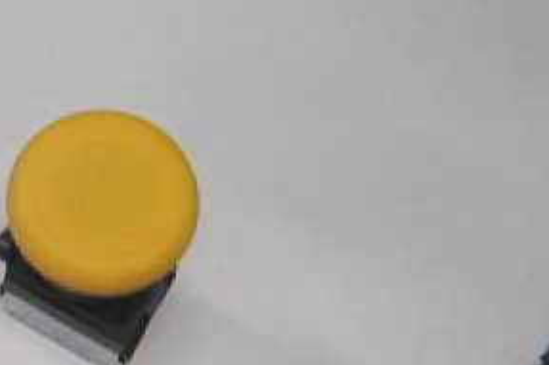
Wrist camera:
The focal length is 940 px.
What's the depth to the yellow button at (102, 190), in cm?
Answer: 18.4
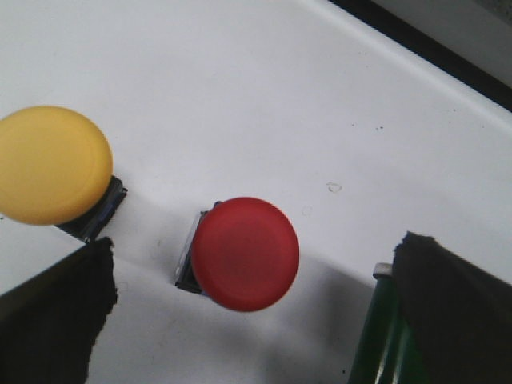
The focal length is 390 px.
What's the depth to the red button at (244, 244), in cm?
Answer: 13.5
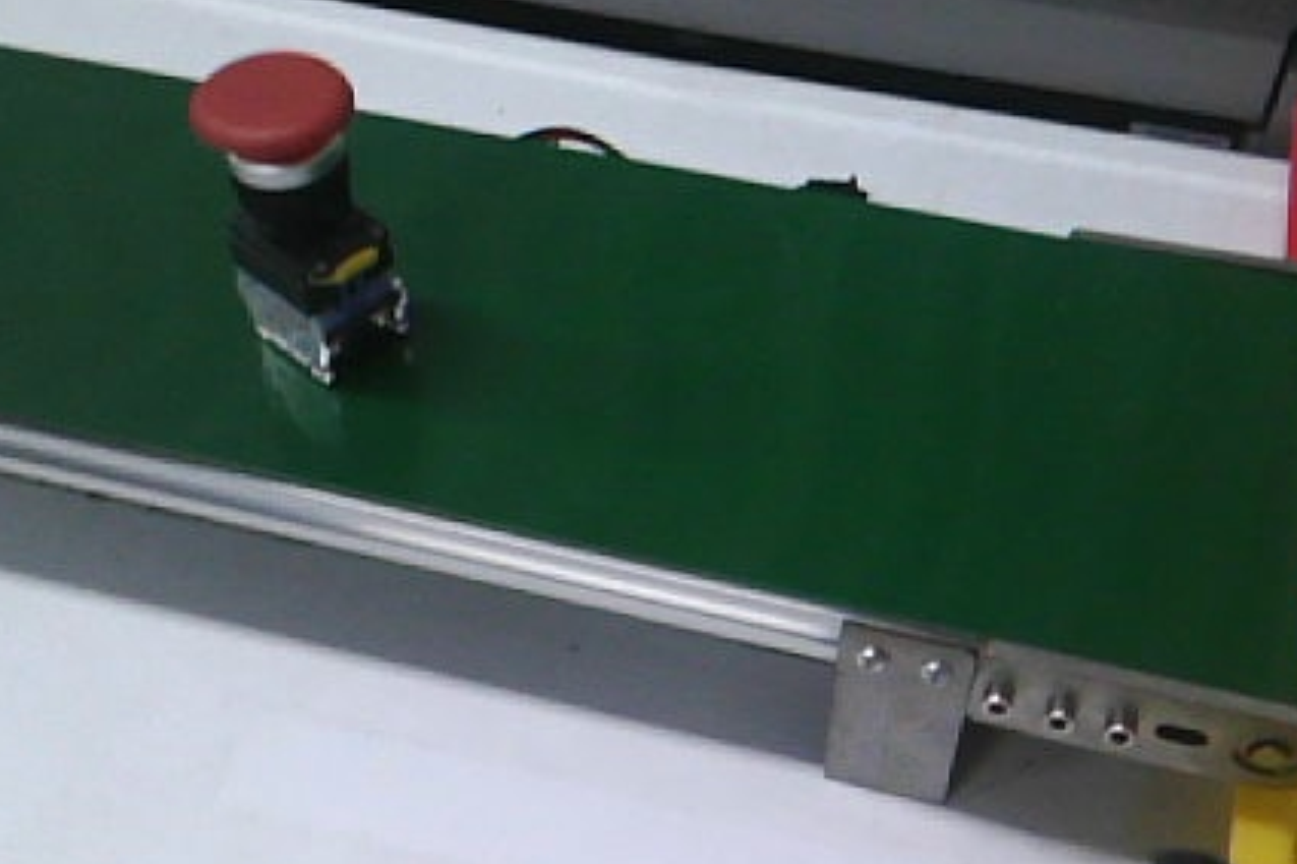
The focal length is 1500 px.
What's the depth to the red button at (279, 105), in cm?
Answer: 35.6
